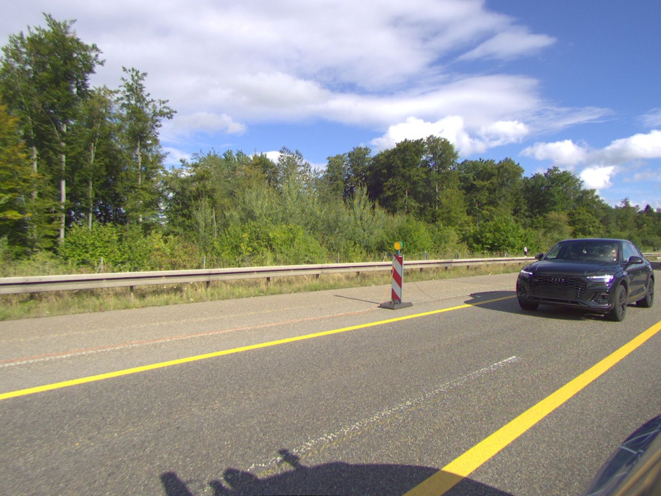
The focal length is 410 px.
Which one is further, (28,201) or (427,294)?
(28,201)

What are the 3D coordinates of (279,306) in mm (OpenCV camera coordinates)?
(-1138, 1254, 9145)

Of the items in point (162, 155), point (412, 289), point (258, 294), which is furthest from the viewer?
point (162, 155)

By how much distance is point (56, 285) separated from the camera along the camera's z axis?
26.5 ft

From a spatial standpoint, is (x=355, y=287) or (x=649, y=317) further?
(x=355, y=287)

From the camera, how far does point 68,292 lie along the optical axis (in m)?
8.40

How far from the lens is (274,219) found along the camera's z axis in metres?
30.3

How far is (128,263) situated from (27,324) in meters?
13.5

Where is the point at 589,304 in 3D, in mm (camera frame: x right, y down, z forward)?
(4996, 1039, 8329)

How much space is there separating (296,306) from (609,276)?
20.7 feet

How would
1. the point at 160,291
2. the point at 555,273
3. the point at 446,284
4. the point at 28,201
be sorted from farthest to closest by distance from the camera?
the point at 28,201 > the point at 446,284 > the point at 160,291 > the point at 555,273

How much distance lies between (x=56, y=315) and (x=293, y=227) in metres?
19.4

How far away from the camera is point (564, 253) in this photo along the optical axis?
10.9 m

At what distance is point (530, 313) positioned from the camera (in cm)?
900

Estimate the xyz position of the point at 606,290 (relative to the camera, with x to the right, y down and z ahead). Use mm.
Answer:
(5281, 783, 8270)

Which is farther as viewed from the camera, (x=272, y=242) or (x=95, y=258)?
(x=272, y=242)

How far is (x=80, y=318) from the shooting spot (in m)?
7.28

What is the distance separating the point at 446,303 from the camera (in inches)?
404

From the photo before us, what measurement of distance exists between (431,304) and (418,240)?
63.4ft

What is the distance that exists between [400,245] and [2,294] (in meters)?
24.0

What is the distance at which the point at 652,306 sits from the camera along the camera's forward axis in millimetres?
10351

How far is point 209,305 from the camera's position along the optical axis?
29.6 feet

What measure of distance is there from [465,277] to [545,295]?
8596 mm
